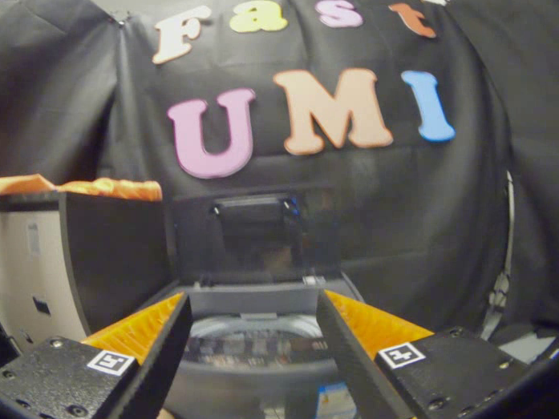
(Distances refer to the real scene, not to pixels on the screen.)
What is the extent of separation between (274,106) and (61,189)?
669mm

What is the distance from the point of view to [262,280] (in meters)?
0.549

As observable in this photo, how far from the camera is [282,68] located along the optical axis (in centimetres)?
75.0

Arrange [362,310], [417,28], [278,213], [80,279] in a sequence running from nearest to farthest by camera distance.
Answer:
1. [362,310]
2. [80,279]
3. [278,213]
4. [417,28]

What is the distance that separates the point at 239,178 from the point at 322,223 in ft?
1.141

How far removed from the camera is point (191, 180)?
801 millimetres

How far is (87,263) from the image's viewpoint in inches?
11.31

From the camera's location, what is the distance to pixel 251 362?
0.272m

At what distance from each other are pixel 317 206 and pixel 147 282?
393mm

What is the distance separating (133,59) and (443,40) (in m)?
1.324

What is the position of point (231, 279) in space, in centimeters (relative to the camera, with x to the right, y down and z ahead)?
(-10.3, 17.8, 55.4)

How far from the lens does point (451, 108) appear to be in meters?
0.718

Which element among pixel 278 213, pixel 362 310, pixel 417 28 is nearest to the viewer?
pixel 362 310

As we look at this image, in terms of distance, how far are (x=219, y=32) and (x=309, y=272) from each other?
0.989 meters

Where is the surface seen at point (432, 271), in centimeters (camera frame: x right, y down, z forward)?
(51.4, 24.9, 75.3)

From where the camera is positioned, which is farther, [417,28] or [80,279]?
[417,28]

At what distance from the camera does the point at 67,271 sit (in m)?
0.251

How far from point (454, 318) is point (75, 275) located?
1.136 metres

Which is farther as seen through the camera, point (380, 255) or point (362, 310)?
point (380, 255)

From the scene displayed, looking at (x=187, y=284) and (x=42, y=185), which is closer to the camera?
(x=42, y=185)

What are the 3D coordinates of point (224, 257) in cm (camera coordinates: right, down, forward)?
(-11.7, 12.2, 55.7)

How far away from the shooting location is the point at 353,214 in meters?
0.765

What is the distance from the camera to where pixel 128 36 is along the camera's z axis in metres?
0.799
